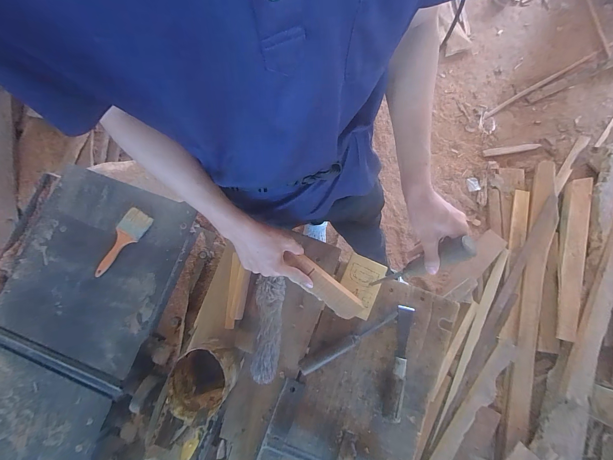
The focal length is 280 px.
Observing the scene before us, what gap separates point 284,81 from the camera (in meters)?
0.24

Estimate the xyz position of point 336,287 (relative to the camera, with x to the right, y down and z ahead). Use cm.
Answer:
(6.0, 11.5, 56.1)

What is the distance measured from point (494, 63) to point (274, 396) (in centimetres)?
209.1

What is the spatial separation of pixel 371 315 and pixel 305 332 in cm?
15.2

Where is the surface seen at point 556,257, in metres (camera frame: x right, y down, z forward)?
(1.239, 0.138, 1.383)

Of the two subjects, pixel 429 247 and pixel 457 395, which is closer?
pixel 429 247

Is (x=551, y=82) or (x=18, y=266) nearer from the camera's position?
(x=18, y=266)

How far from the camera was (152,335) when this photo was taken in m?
0.71

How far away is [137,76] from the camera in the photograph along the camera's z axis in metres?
0.24

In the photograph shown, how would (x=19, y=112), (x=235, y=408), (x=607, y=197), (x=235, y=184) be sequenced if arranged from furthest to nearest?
1. (x=607, y=197)
2. (x=19, y=112)
3. (x=235, y=408)
4. (x=235, y=184)

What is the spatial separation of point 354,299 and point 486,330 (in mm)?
1156

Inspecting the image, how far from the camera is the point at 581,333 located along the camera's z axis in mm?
1307

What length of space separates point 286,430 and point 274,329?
219 mm

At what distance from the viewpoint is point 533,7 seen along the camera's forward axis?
1.71 meters

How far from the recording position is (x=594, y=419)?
50.66 inches

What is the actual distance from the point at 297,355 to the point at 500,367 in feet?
3.95

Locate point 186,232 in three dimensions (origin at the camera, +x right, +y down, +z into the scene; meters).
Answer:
(-0.312, 0.008, 0.725)

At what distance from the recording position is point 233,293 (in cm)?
61.4

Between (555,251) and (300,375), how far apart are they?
4.891 feet

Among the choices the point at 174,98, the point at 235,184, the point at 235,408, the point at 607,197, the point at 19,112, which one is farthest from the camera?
the point at 607,197

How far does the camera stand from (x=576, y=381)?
1.26m

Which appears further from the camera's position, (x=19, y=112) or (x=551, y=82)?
(x=551, y=82)

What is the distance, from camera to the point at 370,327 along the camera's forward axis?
0.61m
